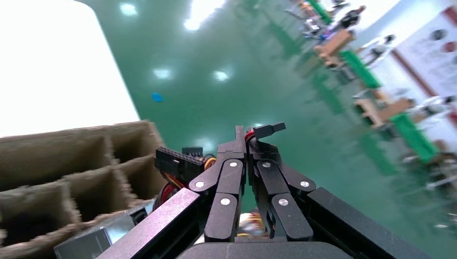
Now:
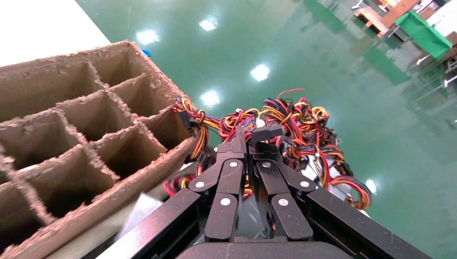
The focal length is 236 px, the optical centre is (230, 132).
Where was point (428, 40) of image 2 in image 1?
[418, 142]
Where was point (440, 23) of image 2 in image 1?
[429, 130]
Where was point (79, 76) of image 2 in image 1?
[92, 146]
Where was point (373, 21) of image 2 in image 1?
[369, 113]
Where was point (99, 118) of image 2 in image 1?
[98, 187]
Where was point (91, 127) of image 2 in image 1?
[87, 194]
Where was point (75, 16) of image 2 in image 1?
[105, 70]
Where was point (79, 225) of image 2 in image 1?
out of view
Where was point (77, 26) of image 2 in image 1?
[103, 78]
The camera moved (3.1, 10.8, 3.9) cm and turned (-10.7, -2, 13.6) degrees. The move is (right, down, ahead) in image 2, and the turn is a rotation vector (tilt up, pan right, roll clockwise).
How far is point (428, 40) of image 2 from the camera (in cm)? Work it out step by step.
Same point in image 1: (418, 142)
Lens distortion: small
Without the rotation = (418, 142) rotated by (10.7, 2, -13.6) degrees = (429, 49)
Disparity in y = 49 - 40 = 9 px, too small to triangulate
Estimated depth: about 309.0 cm
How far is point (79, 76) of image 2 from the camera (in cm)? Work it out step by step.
Same point in image 1: (92, 146)
Lens distortion: small
Without the rotation = (92, 146) rotated by (10.7, 2, -13.6) degrees = (105, 133)
Disparity in y = 133 - 76 = 57 px
Pixels from centre = 133 - 132 = 1 px
Depth = (focal length * move down - pixels from centre * move ahead) / disparity = (236 * 10.8 - 1 * 3.9) / 57 = (2548.8 - 3.9) / 57 = 2544.9 / 57 = 44.6 cm
